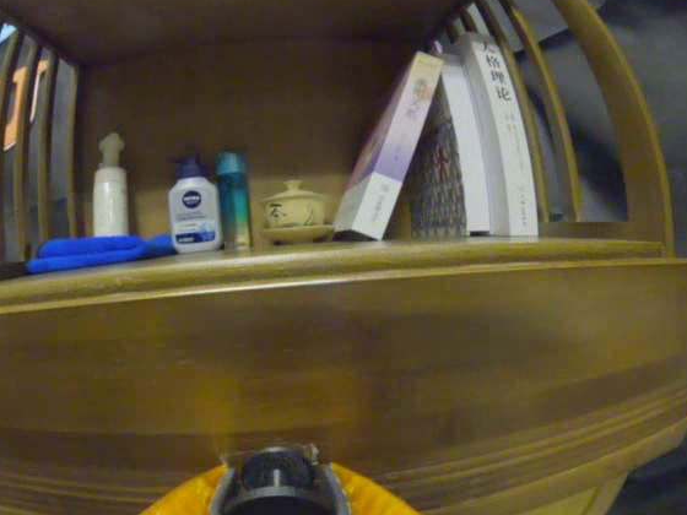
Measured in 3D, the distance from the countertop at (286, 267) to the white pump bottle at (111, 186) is 38.2 cm.
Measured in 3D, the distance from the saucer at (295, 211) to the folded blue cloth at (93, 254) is 21.9 cm.
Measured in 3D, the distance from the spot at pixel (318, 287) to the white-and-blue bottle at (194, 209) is 33.9 cm.
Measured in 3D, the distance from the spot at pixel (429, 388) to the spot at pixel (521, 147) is 30.0 cm.
